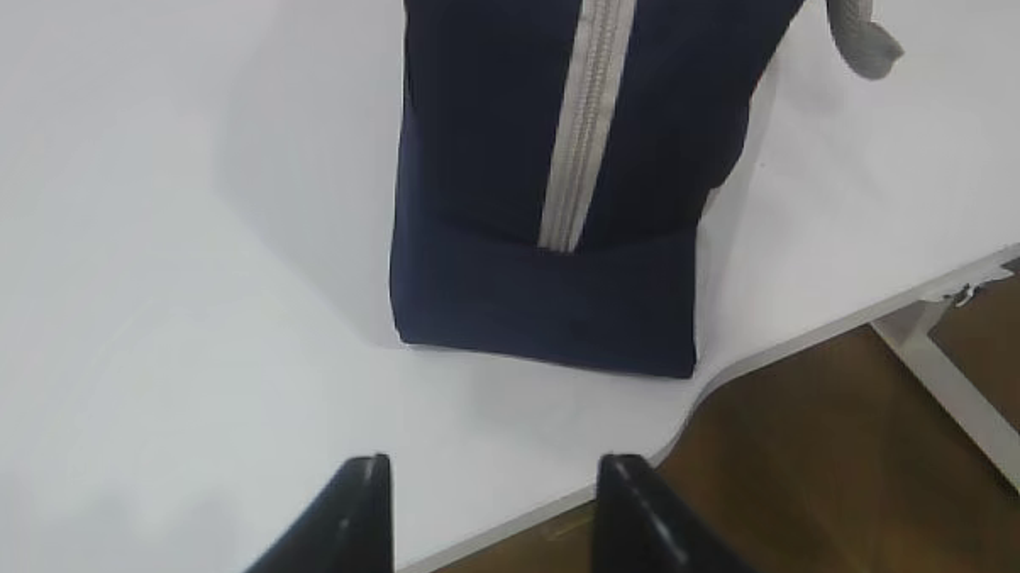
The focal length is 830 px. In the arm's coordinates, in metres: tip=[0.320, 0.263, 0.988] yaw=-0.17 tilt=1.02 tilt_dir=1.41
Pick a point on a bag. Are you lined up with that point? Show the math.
Bag: pixel (588, 53)
Going straight down, the gripper lands: below the image
Error right in the image ≈ 0.029 m
Error up in the image ≈ 0.158 m
Image right, in the arm's axes = (cos(yaw), sin(yaw)) = (cos(-0.17), sin(-0.17)) = (0.986, -0.169)
Image up, in the arm's axes = (-sin(yaw), cos(yaw)) = (0.169, 0.986)
Move = error right × image right + error up × image up = 0.029 × (0.986, -0.169) + 0.158 × (0.169, 0.986) = (0.055, 0.151) m
New position = tip + move = (0.320, 0.263) + (0.055, 0.151) = (0.375, 0.414) m
Distance to move = √(0.055² + 0.151²) = 0.161 m
Lined up (within 0.02 m)? 0.161 ≥ 0.02, so no
